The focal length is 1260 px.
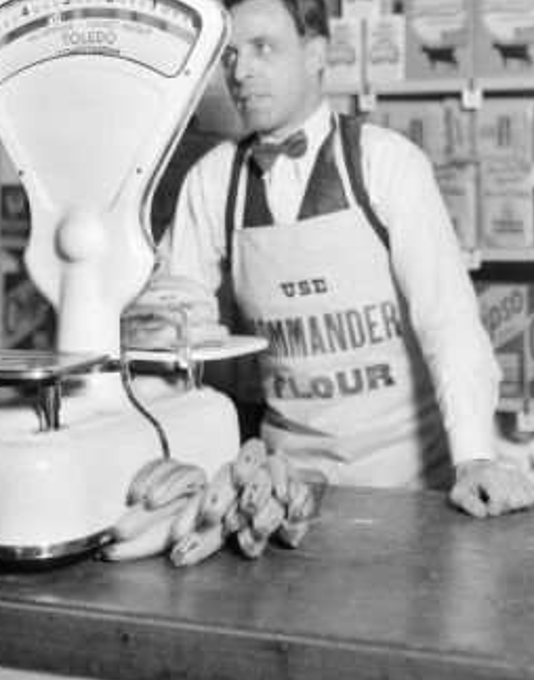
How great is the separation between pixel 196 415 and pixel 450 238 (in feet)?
2.92

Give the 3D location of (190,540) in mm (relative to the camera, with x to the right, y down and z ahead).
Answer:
(-71, 184, 1176)

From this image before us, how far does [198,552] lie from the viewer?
1.17 meters

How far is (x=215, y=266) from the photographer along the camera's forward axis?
94.4 inches

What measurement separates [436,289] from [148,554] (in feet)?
3.15

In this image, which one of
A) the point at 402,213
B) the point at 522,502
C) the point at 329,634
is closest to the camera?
the point at 329,634

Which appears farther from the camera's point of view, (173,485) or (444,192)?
(444,192)

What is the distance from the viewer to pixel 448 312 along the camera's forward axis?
1.99 metres

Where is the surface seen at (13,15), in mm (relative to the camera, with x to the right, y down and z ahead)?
(-267, -341, 1300)

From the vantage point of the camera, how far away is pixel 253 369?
112 inches

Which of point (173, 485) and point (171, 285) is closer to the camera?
point (173, 485)

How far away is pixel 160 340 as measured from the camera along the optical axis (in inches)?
54.1

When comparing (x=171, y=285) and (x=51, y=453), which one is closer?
(x=51, y=453)

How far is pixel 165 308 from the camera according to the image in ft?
4.58

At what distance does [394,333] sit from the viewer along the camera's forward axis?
2237mm

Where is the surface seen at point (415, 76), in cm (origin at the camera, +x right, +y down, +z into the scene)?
(39, -70, 331)

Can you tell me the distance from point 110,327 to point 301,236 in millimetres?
997

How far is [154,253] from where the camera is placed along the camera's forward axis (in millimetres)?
1274

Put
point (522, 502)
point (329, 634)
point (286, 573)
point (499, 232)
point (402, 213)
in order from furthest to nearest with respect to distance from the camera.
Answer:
1. point (499, 232)
2. point (402, 213)
3. point (522, 502)
4. point (286, 573)
5. point (329, 634)

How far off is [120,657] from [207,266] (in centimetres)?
141

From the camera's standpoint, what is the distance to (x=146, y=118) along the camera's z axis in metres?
1.26

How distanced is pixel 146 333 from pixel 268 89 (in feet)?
2.98

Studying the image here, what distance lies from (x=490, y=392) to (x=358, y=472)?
1.63ft
